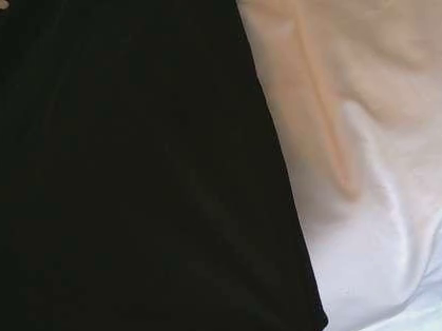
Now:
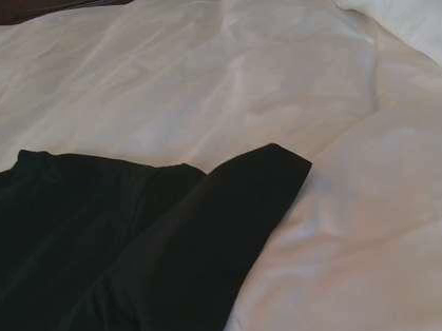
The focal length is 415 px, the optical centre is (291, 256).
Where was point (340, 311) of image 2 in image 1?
out of view
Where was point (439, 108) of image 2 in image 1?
out of view
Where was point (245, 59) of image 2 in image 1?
out of view
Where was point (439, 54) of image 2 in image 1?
out of view
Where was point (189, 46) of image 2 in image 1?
out of view
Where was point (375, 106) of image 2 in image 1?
out of view
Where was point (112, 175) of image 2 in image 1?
out of view
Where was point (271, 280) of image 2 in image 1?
out of view
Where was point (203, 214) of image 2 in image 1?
out of view
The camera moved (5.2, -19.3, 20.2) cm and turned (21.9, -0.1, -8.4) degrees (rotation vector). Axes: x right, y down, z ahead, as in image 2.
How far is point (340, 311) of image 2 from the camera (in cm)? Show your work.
Same point in image 1: out of view, so can't triangulate
Estimated depth ≈ 24.9 cm
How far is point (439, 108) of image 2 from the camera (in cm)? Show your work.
Same point in image 1: out of view, so can't triangulate
Estimated depth ≈ 39.8 cm
